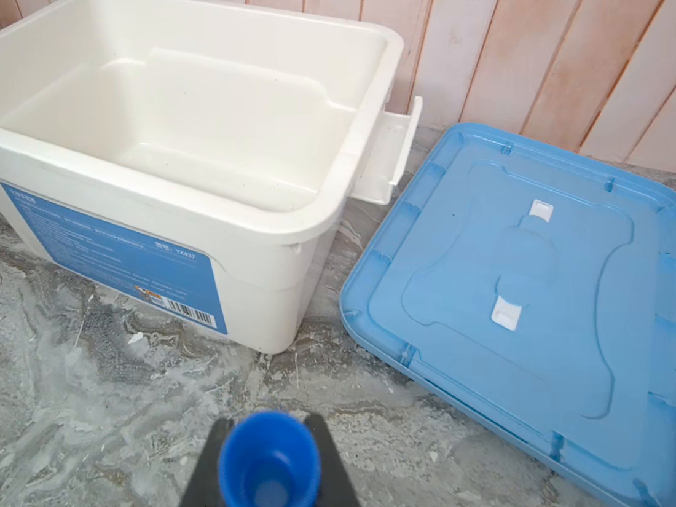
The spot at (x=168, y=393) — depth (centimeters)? about 30.9 cm
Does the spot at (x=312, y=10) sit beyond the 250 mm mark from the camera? yes
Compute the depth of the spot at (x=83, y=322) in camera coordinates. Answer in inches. about 13.0 in
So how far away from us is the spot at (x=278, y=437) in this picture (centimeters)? about 7.5 cm
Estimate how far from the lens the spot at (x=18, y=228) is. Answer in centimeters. about 31.6 cm
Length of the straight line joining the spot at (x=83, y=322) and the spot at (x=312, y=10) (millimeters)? about 412 mm
